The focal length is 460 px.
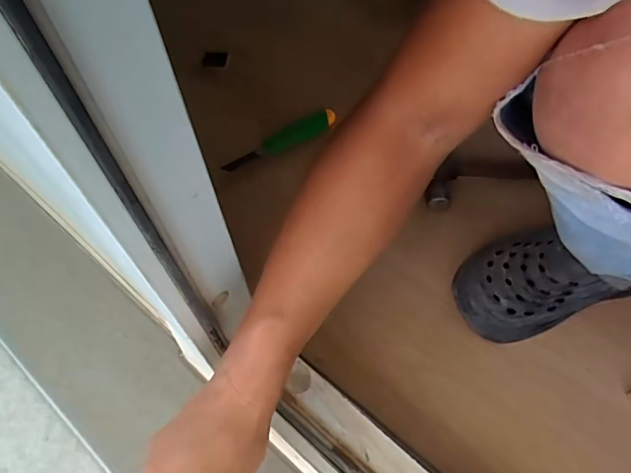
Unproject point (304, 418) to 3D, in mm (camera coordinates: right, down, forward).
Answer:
(-10, 183, 466)

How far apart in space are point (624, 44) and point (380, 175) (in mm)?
162

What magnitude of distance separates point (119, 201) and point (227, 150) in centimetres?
61.6

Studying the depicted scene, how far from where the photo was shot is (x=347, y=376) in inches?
21.21

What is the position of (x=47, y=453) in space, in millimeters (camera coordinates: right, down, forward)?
(-301, 245, 527)

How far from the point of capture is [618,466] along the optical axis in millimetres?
484

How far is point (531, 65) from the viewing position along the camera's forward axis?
0.249m

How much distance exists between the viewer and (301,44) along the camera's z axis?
1071 millimetres

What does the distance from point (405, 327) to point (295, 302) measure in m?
0.274

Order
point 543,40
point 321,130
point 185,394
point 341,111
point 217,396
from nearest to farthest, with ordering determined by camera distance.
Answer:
point 543,40 → point 217,396 → point 185,394 → point 321,130 → point 341,111

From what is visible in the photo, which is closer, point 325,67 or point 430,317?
point 430,317

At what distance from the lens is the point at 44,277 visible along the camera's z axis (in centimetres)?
62.3

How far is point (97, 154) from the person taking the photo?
213mm

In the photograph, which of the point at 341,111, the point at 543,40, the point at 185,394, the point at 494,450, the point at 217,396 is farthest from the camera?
the point at 341,111

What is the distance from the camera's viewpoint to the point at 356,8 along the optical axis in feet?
3.017

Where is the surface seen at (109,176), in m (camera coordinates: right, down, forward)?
(-0.099, -0.029, 0.225)

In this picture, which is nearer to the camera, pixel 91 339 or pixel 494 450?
pixel 494 450

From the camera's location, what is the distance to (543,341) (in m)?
0.558

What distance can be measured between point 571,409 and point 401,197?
1.172 feet

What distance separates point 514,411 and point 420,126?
37.1cm

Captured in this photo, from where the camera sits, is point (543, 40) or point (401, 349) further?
point (401, 349)

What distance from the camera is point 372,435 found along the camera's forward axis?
0.453m

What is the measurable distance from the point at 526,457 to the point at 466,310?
0.166 metres
